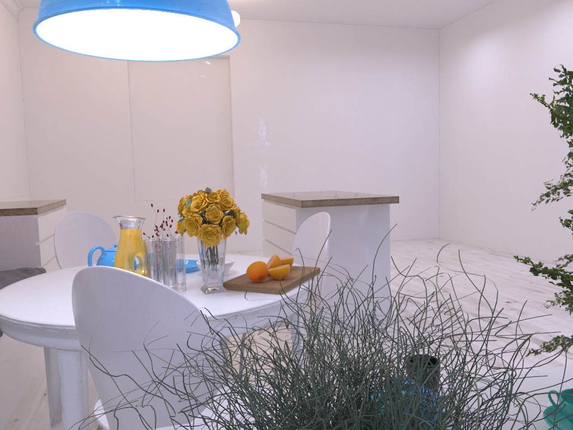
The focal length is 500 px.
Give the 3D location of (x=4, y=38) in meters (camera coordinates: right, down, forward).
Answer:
(-2.86, -1.78, 5.02)

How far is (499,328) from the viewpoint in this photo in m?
3.12

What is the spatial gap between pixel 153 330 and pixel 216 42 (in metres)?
1.02

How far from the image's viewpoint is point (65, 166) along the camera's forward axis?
229 inches

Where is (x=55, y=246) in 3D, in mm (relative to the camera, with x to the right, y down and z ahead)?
(-1101, 151, 2367)

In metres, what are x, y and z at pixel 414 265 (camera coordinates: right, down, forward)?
(1.35, 0.53, 5.22)

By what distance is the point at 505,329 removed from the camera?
310cm

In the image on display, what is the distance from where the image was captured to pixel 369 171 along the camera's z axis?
6.81 m

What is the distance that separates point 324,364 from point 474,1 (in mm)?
6370

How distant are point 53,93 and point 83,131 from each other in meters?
0.53

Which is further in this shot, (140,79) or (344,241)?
(140,79)

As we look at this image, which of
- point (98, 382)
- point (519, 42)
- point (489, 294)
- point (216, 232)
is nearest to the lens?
point (98, 382)

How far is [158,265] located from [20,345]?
3.98ft

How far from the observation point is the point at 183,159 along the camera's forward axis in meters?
6.29

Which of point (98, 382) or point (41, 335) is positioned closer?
point (98, 382)

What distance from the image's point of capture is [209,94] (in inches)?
248

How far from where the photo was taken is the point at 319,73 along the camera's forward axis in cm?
652

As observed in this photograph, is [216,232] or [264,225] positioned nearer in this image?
[216,232]

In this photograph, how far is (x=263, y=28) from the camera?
628 cm

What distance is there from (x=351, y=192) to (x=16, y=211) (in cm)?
227

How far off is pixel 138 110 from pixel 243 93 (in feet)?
4.31

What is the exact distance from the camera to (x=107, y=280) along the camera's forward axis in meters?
0.99

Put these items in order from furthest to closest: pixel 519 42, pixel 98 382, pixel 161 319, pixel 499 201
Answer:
pixel 499 201 > pixel 519 42 > pixel 98 382 > pixel 161 319
